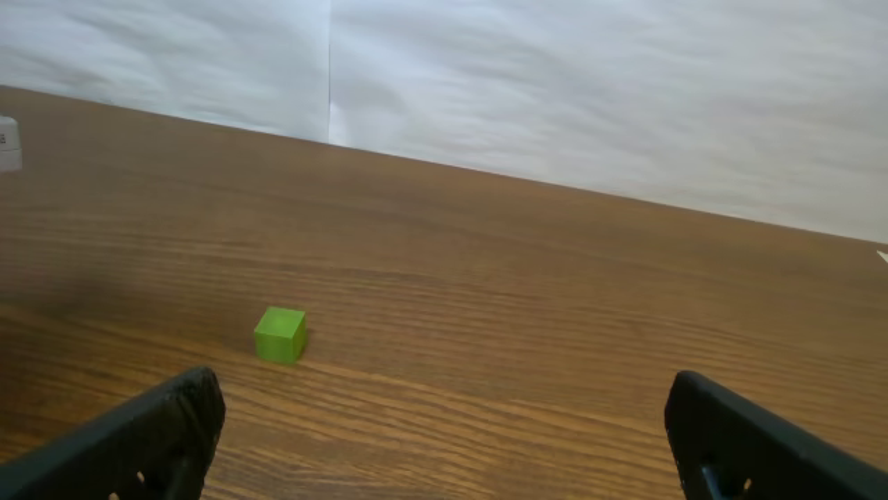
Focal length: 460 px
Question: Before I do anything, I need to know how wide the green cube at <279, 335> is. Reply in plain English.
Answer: The physical width of the green cube at <279, 335> comes out to 0.035 m.

